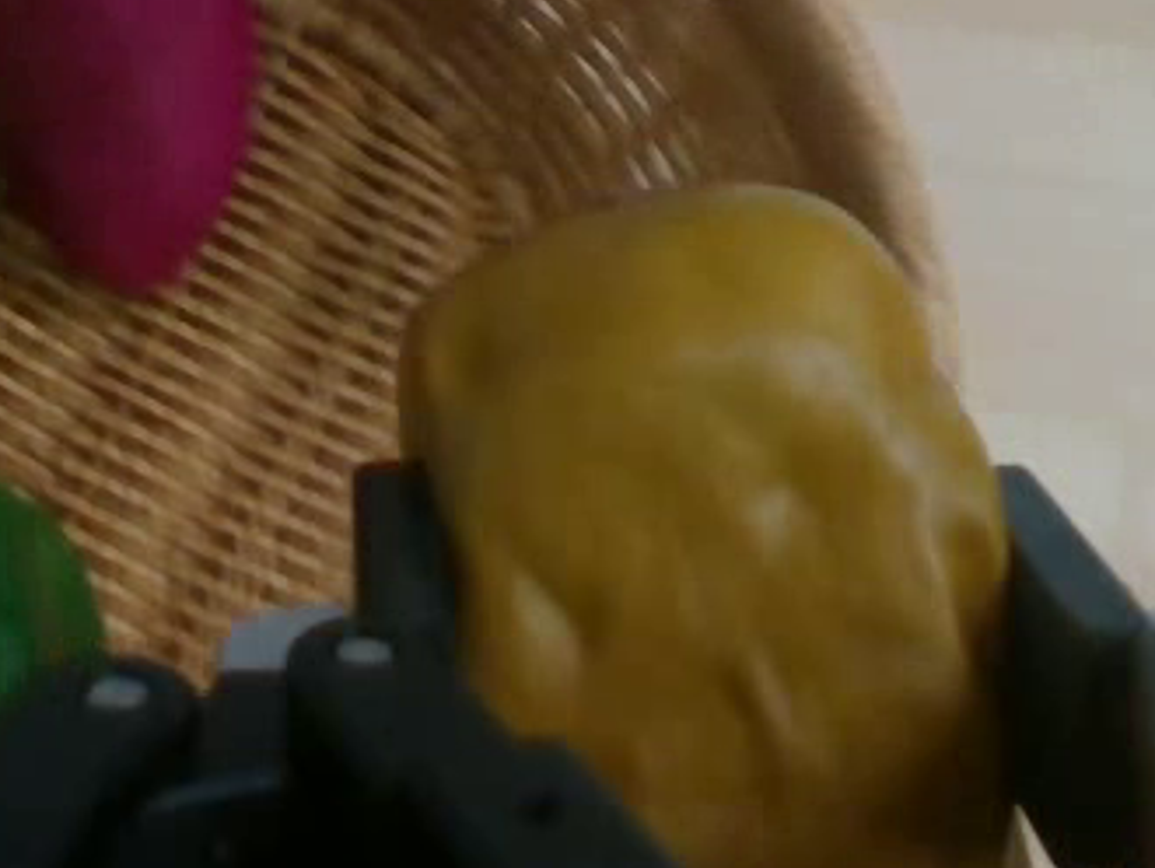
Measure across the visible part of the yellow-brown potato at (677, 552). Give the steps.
Physical span ≈ 4.1 cm
Endpoints: (461, 568), (1002, 529)
Apparent span = √((1002 - 461)² + (568 - 529)²) = 542 px
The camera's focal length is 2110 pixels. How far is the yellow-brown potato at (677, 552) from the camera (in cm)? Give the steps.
Distance = focal length × physical span / apparent span = 2110 × 4.1 / 542 = 16.0 cm
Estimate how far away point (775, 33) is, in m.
0.337
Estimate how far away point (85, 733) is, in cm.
12.8
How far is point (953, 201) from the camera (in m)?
0.384
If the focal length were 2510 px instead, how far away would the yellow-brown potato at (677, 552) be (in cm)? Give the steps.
Distance = focal length × physical span / apparent span = 2510 × 4.1 / 542 = 19.0 cm
